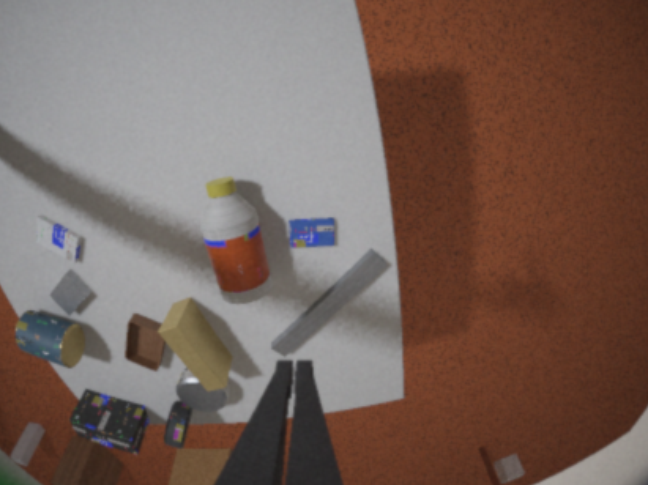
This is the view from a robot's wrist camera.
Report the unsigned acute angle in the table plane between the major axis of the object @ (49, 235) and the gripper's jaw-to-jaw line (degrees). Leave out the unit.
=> 30
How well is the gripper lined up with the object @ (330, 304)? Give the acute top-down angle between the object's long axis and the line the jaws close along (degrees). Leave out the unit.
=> 47
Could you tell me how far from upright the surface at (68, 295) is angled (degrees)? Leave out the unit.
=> 90
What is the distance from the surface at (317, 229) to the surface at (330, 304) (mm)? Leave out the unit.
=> 102
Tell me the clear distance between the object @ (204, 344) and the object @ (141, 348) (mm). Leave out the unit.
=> 34
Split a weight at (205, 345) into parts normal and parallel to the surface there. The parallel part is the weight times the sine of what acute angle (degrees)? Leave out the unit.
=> 90
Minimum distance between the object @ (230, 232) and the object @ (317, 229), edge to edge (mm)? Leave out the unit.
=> 31
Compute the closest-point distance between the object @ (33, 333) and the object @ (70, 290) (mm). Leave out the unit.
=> 11
